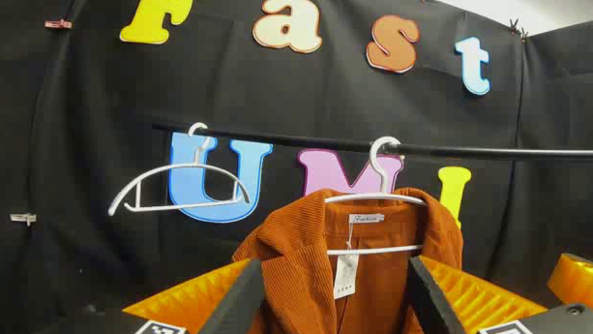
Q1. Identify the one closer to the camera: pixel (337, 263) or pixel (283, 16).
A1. Pixel (337, 263)

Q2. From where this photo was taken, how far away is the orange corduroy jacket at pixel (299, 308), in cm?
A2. 35.6 cm

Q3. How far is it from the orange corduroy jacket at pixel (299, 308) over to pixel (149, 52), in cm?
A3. 96.5 cm

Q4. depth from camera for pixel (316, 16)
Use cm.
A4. 97.1 cm

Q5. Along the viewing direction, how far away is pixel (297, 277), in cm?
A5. 36.4 cm

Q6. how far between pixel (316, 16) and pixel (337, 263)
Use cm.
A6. 93.5 cm

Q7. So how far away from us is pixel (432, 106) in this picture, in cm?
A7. 97.2 cm

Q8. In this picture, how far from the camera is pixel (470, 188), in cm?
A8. 94.7 cm

